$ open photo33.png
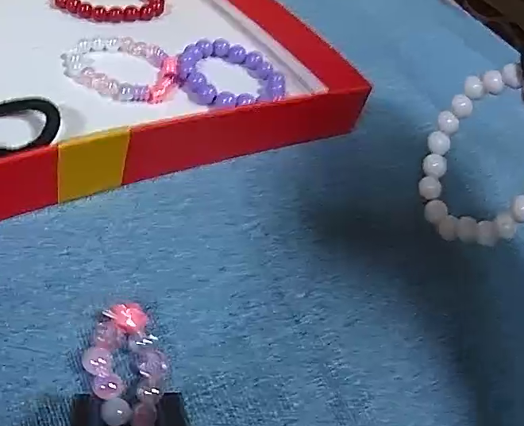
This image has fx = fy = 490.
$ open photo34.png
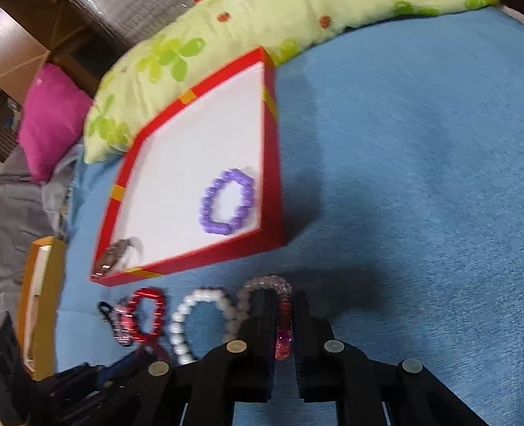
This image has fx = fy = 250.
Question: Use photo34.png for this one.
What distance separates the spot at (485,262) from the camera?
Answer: 3.6 in

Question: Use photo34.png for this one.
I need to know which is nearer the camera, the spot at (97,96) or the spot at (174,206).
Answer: the spot at (174,206)

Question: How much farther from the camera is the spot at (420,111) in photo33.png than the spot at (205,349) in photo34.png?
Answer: 5.1 in

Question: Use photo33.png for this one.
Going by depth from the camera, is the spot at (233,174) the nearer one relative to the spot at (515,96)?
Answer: yes

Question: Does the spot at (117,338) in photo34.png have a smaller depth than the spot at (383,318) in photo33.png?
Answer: no

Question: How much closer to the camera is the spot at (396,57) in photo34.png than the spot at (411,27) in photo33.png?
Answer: 8.5 in

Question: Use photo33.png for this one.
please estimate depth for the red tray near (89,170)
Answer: 6.3 in

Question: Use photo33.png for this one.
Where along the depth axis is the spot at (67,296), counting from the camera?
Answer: 5.5 in

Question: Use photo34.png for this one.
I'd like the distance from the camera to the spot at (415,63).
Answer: 7.1 in

